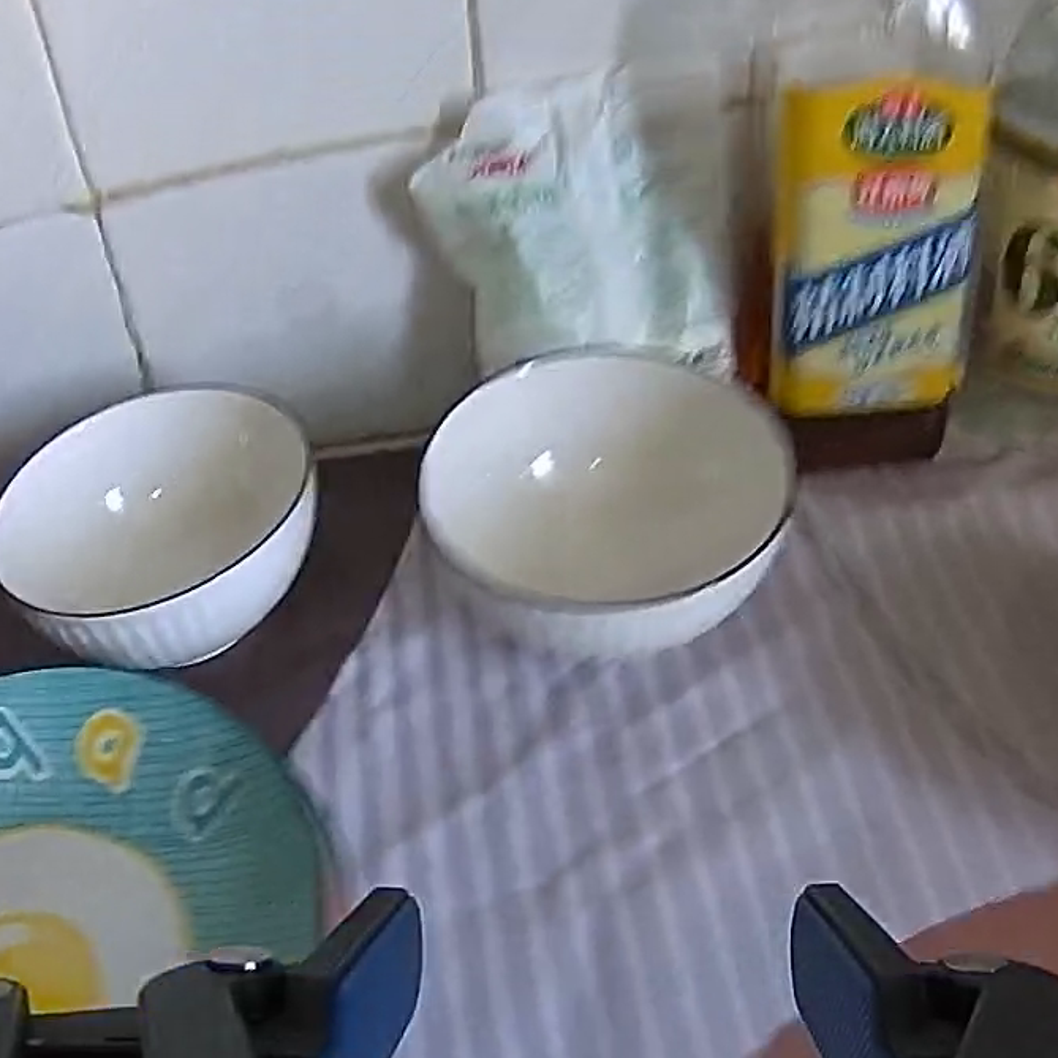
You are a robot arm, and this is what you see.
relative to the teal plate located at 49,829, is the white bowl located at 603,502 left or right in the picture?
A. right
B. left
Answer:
A. right
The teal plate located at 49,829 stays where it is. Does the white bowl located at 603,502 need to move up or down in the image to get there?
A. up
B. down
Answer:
B. down
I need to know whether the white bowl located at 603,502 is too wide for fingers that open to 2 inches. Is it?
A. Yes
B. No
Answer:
A. Yes
